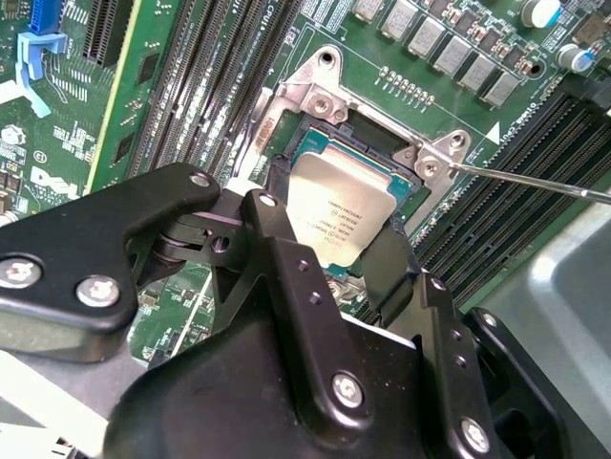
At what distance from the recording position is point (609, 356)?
0.408 feet

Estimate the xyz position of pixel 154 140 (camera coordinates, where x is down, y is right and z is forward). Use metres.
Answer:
(-0.032, -0.056, 0.140)

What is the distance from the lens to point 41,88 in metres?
0.14

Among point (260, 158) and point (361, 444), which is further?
point (260, 158)

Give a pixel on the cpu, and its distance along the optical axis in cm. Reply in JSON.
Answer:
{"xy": [344, 211], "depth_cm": 14.7}

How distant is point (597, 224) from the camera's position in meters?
0.15

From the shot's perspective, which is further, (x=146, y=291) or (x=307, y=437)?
(x=146, y=291)

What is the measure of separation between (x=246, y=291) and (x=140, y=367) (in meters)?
0.03

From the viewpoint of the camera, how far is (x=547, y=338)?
145mm

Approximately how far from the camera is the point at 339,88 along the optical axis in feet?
0.42

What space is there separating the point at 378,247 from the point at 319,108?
58 mm

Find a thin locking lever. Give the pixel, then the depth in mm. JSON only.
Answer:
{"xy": [535, 183], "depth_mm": 104}

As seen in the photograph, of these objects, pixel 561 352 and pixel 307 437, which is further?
pixel 561 352

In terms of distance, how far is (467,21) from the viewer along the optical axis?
11.7cm

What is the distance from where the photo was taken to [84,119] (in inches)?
5.56

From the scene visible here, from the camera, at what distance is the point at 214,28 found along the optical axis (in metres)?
0.12

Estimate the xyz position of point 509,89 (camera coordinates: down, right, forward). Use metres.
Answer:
(-0.045, 0.068, 0.124)

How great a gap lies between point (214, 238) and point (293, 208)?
0.05 meters

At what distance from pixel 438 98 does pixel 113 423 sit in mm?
130
